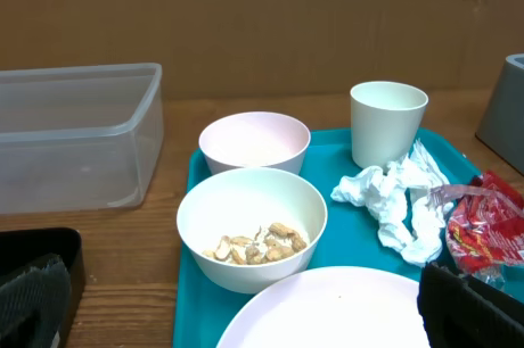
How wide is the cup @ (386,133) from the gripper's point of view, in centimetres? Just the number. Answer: 6.3
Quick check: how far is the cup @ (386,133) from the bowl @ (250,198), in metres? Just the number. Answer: 0.149
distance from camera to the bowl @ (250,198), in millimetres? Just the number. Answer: 331
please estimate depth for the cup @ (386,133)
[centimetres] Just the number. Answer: 36.1
